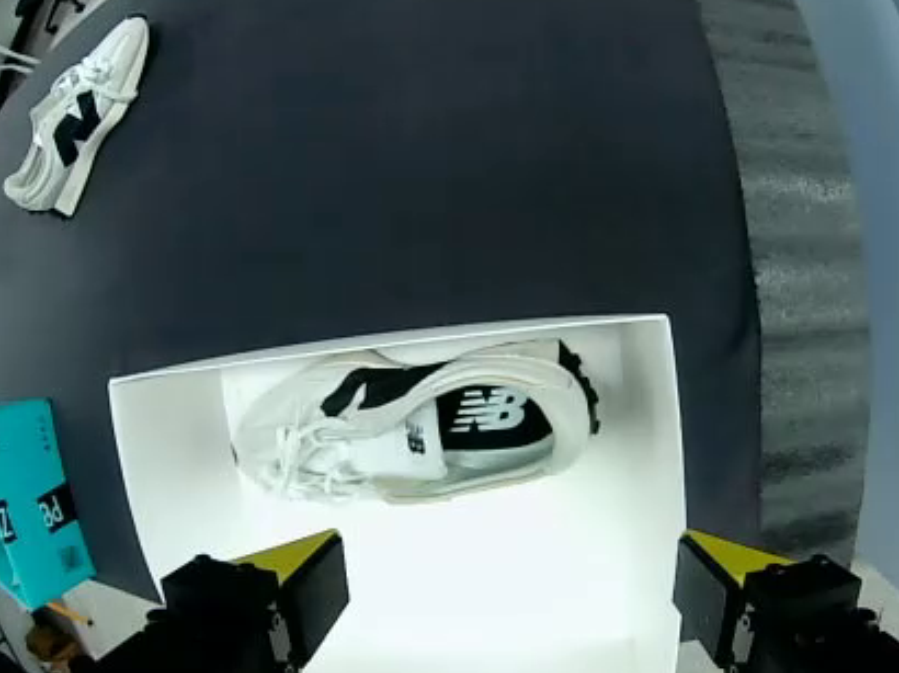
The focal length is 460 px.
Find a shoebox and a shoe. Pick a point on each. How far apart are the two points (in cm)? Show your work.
Shoebox: pixel (505, 628), depth ≈ 37.9 cm
Shoe: pixel (365, 424), depth ≈ 29.2 cm
Difference across the image ≈ 22.3 cm
Depth difference = 37.9 - 29.2 = 8.7 cm
Straight-line distance = √(difference across the image² + depth difference²) = √(22.3² + 8.7²) = 23.9 cm
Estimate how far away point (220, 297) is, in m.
0.377
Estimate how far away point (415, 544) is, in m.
0.379
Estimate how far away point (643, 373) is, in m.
0.281
